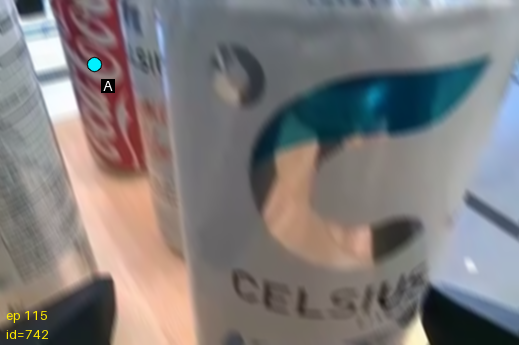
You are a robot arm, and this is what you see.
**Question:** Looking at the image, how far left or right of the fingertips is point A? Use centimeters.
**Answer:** For point A: 8.1 cm to the left.

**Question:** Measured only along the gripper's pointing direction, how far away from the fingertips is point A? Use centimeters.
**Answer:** About 14.5 cm, forward only.

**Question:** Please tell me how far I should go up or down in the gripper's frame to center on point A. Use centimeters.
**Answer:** Just 4.9 cm up.

